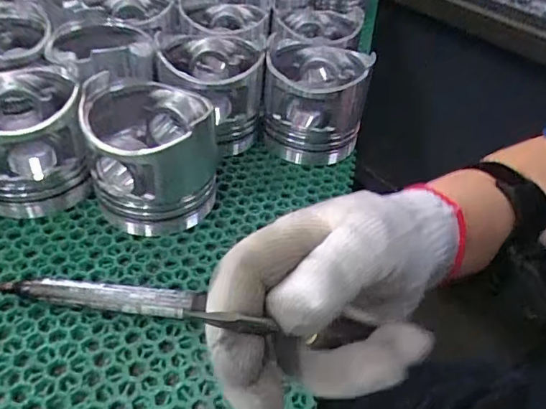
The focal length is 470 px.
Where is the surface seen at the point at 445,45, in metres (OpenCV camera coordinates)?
(0.316, -0.291, 0.859)

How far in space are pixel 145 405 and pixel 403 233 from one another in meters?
0.17

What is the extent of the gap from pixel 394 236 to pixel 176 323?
0.15 meters

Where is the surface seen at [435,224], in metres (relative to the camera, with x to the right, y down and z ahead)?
(0.082, 0.010, 0.236)

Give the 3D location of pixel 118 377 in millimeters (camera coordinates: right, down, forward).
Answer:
(-87, 97, 263)

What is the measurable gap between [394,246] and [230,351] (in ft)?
0.28

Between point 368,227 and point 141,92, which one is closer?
point 368,227

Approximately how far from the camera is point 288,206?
1.250 feet

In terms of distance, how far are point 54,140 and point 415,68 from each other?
0.68 m

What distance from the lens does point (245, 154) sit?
420 mm

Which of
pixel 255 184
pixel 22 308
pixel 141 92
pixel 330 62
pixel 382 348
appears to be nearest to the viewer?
pixel 382 348

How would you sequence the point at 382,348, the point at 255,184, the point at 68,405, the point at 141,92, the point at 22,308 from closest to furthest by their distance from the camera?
1. the point at 382,348
2. the point at 68,405
3. the point at 22,308
4. the point at 141,92
5. the point at 255,184

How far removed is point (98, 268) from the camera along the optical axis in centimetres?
31.6

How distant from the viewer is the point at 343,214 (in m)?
0.20

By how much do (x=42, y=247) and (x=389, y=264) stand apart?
0.805ft

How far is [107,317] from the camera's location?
0.29m

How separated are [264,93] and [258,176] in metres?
0.07

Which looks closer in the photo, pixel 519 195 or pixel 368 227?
pixel 368 227

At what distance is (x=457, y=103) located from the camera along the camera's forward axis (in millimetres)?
988

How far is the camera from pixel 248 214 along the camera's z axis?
366 mm

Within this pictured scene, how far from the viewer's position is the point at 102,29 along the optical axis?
1.360ft

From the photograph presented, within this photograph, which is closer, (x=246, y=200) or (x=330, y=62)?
(x=246, y=200)

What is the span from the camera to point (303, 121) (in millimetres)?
398
